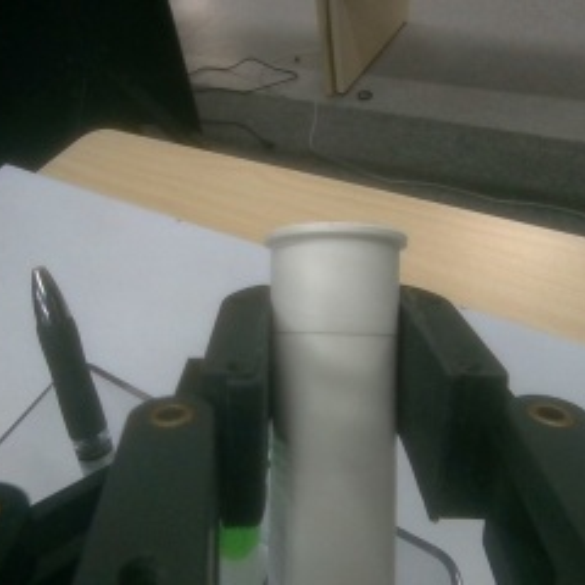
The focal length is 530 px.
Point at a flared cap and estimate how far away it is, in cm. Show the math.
Location: (335, 288)
Opposite edges: (271, 277), (398, 277)
Size in pixels = 398 − 271 = 127 px
Physical size ≈ 1.9 cm
Depth = focal length × physical size / size in pixels = 530 × 1.9 / 127 = 7.9 cm
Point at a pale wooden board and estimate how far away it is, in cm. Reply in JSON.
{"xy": [549, 257], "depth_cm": 32.7}
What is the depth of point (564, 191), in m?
1.418
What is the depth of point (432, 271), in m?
0.333
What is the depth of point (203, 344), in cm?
29.7
